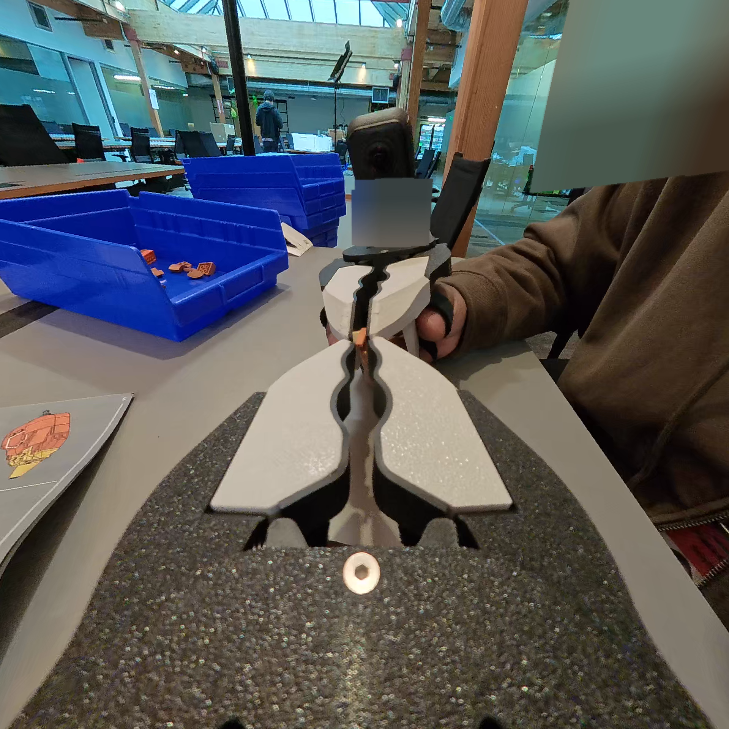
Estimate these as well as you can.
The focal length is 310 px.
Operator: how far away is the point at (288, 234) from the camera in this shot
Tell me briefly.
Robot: Roughly 61.8 cm from the viewpoint.
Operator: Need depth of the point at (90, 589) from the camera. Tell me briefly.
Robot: About 15.0 cm from the camera.
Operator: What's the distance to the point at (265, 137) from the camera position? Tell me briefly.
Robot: Approximately 348.5 cm.
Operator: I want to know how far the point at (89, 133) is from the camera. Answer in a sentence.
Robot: It's about 369.8 cm away.
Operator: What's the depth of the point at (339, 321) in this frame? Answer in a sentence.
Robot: Its depth is about 15.7 cm.
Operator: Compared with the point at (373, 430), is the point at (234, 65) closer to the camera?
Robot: no
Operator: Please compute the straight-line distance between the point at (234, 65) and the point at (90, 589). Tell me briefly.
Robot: Looks like 164.7 cm.
